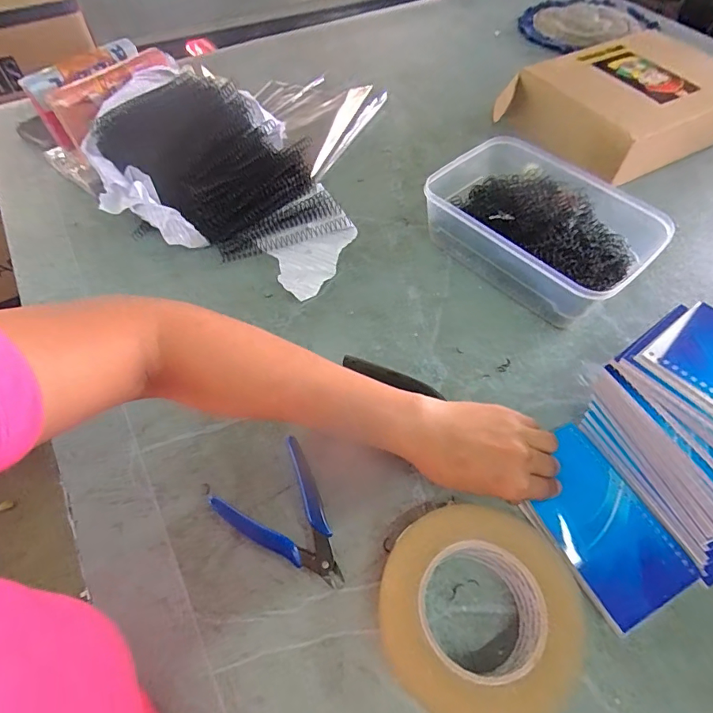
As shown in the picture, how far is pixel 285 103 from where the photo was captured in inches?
29.18

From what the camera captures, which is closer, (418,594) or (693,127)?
(418,594)

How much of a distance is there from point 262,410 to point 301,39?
90.6 centimetres

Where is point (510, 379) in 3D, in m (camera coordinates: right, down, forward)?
(0.151, 0.022, 0.443)

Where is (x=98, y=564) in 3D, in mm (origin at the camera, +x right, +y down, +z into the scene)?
(-204, 165, 355)

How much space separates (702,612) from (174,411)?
1.499 feet

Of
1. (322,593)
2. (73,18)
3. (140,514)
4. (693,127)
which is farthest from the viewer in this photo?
(73,18)

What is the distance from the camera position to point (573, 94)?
2.095 feet

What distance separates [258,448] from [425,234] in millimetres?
334

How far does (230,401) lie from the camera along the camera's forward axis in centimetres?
30.3

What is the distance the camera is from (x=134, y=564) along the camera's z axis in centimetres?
35.5

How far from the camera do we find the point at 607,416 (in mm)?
379

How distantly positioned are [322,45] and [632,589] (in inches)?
40.97

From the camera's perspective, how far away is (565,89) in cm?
64.8

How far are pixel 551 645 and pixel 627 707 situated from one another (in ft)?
0.278

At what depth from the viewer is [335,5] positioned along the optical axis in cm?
148.7

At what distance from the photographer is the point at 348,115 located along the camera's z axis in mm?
716

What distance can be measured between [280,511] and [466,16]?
3.566 ft

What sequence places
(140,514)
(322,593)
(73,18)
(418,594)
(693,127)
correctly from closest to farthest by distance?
1. (418,594)
2. (322,593)
3. (140,514)
4. (693,127)
5. (73,18)

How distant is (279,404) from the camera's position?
305 mm

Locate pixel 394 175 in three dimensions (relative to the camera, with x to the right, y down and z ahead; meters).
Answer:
(0.053, -0.257, 0.638)

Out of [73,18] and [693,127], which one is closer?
[693,127]

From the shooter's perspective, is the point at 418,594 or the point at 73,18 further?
the point at 73,18
